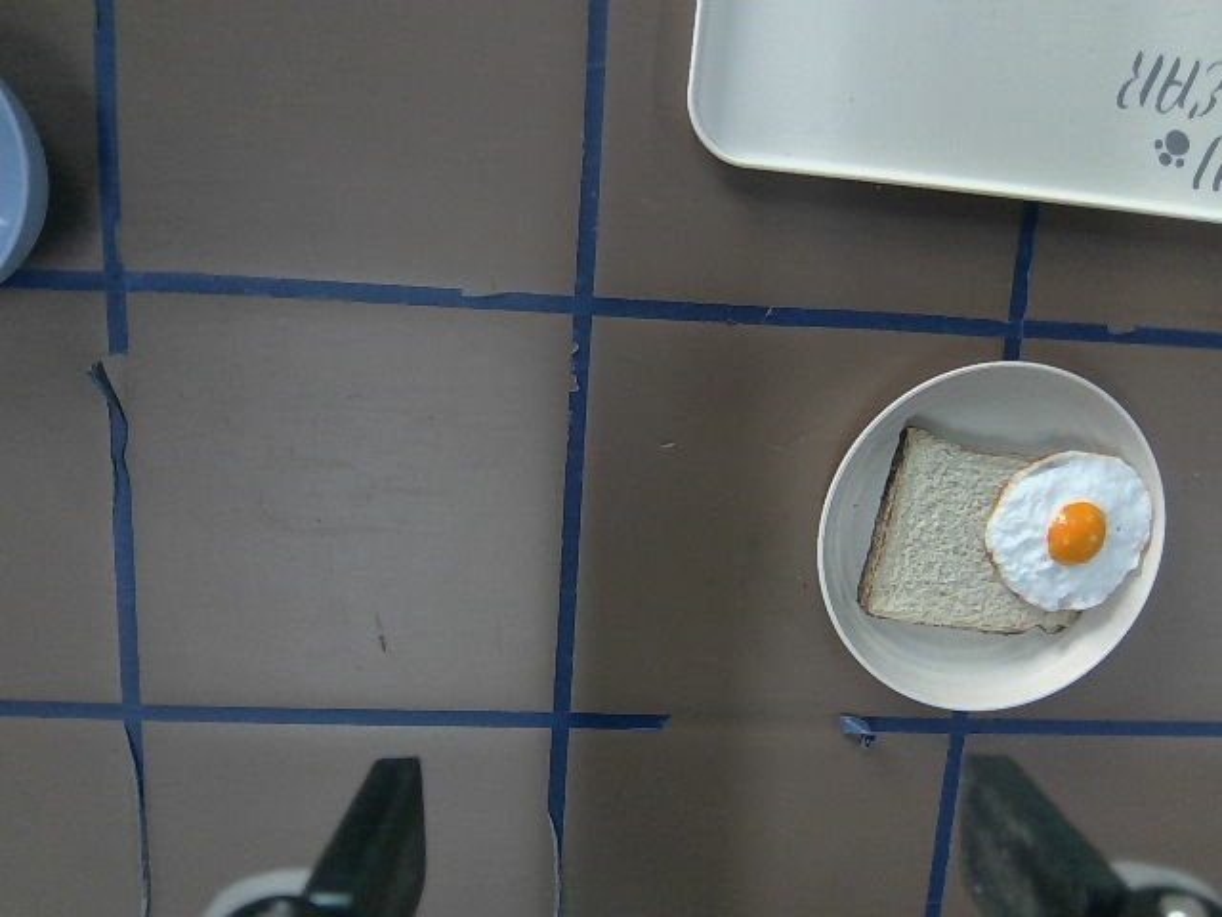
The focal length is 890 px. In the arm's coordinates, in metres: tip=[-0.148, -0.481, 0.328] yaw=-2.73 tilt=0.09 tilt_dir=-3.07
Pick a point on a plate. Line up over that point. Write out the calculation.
Plate: at (957, 673)
Spot straight below the gripper: (593, 481)
Gap right in the picture: about 0.208 m
Gap up in the picture: about -0.118 m
Picture right, in the arm's axes = (cos(yaw), sin(yaw)) = (cos(-2.73), sin(-2.73)) = (-0.916, -0.400)
Picture up, in the arm's axes = (-sin(yaw), cos(yaw)) = (0.400, -0.916)
Move = gap right * picture right + gap up * picture up = 0.208 * (-0.916, -0.400) + (-0.118) * (0.400, -0.916) = (-0.238, 0.025) m
Target = tip + move = (-0.148, -0.481) + (-0.238, 0.025) = (-0.386, -0.456) m
Distance to move = sqrt((-0.238)^2 + 0.025^2) = 0.239 m
Lined up before moving (within 0.02 m)? 0.239 >= 0.02, so no
